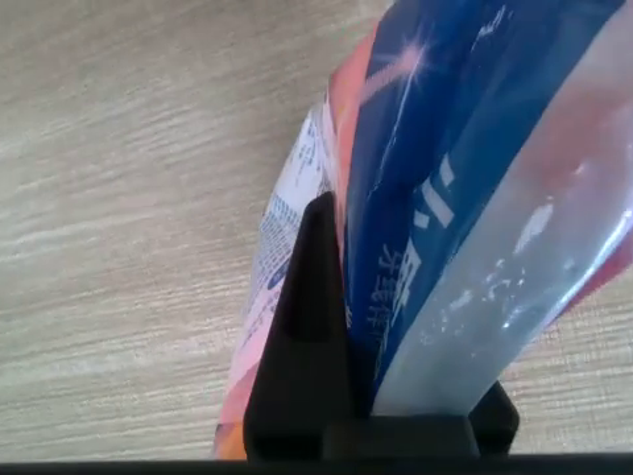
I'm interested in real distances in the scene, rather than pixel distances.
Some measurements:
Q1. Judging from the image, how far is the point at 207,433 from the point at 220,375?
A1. 38mm.

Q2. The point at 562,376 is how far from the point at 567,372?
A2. 3mm.

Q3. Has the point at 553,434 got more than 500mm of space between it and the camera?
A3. No.

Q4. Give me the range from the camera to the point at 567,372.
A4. 220mm.

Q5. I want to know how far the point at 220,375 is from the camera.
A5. 245mm.

